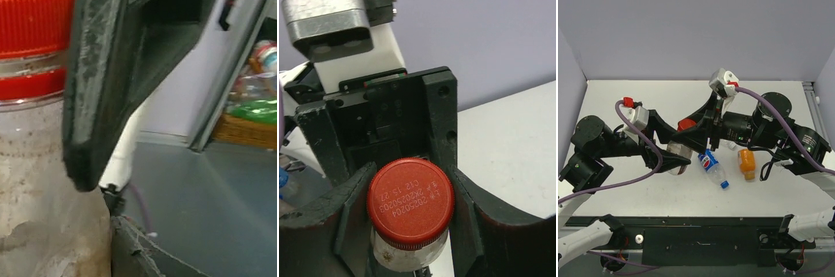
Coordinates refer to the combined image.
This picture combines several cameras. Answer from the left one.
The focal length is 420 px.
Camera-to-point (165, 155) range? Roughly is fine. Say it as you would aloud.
Eighty-nine centimetres
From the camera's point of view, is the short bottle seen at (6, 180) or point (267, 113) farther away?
Point (267, 113)
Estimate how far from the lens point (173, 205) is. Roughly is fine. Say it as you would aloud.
Seventy-nine centimetres
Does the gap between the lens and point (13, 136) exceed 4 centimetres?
Yes
